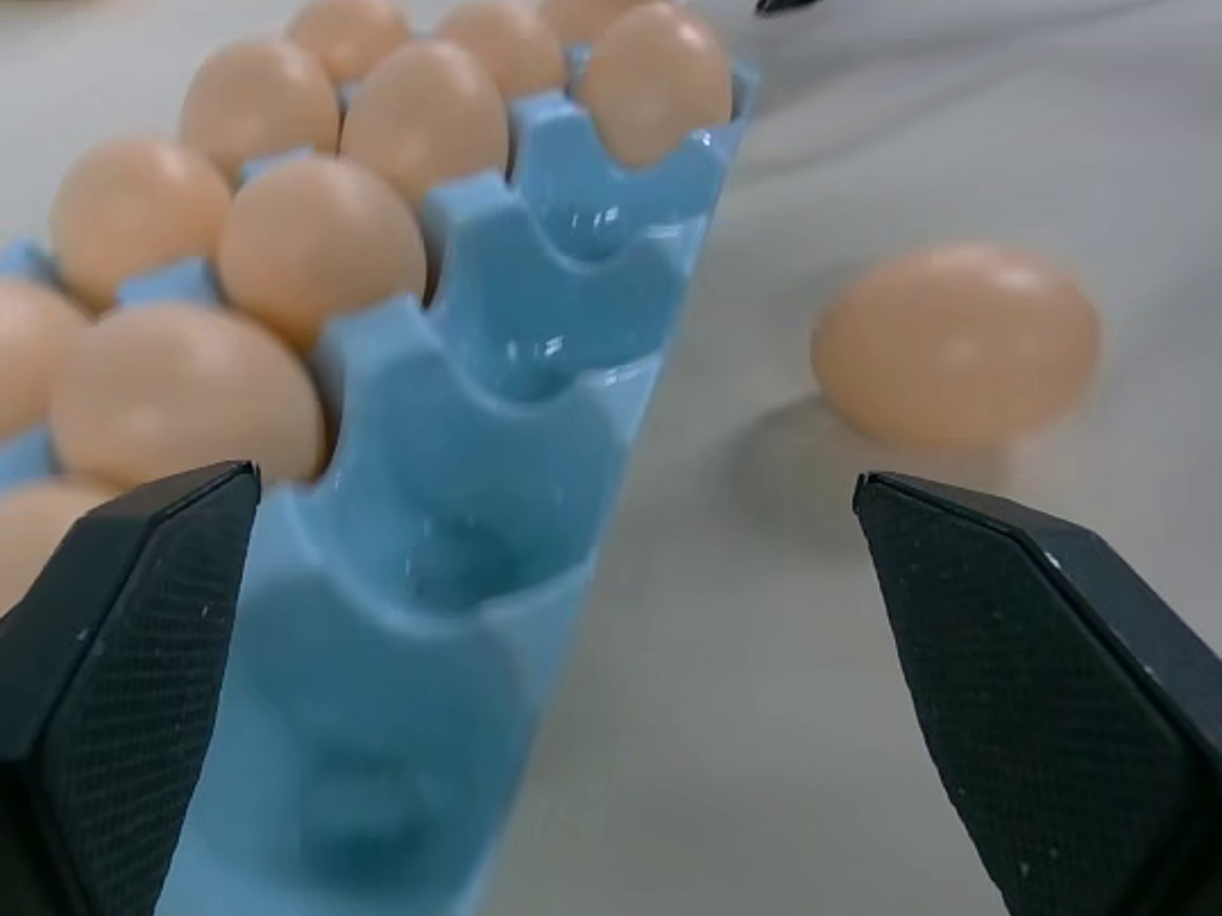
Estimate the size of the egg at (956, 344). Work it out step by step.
Real size ≈ 3.8 cm
Opposite edges: (956, 246), (956, 447)
Size in pixels = 447 − 246 = 201 px
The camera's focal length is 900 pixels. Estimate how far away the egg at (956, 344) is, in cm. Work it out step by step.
Depth = focal length × real size / size in pixels = 900 × 3.8 / 201 = 17.0 cm
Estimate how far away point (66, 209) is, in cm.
18.1
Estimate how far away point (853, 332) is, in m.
0.17
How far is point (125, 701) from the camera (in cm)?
6.6
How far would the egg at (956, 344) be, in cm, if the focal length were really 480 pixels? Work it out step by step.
Depth = focal length × real size / size in pixels = 480 × 3.8 / 201 = 9.1 cm
